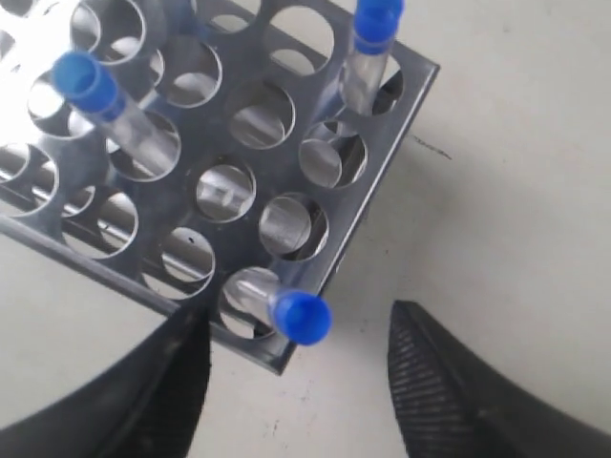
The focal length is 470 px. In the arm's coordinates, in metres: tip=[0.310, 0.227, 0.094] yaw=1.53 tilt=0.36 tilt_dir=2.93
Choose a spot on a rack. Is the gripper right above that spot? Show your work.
Rack: at (360, 190)
Spot straight below the gripper: (302, 334)
Error right in the image ≈ 0.019 m
Error up in the image ≈ 0.039 m
Image right, in the arm's axes = (cos(yaw), sin(yaw)) = (cos(1.53), sin(1.53)) = (0.041, 0.999)
Image up, in the arm's axes = (-sin(yaw), cos(yaw)) = (-0.999, 0.041)
Move = error right · image right + error up · image up = 0.019 · (0.041, 0.999) + 0.039 · (-0.999, 0.041) = (-0.038, 0.021) m
Goal = tip + move = (0.310, 0.227) + (-0.038, 0.021) = (0.272, 0.248) m
Length of the move = √((-0.038)² + 0.021²) = 0.043 m
Lined up (within 0.02 m)? 0.043 ≥ 0.02, so no
